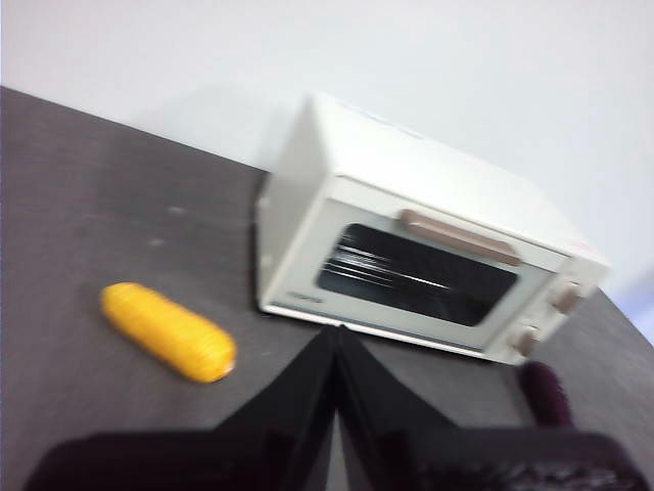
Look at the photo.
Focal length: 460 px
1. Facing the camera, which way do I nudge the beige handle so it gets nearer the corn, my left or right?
right
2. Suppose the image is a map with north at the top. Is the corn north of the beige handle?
no
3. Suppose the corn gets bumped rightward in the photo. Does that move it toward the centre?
yes
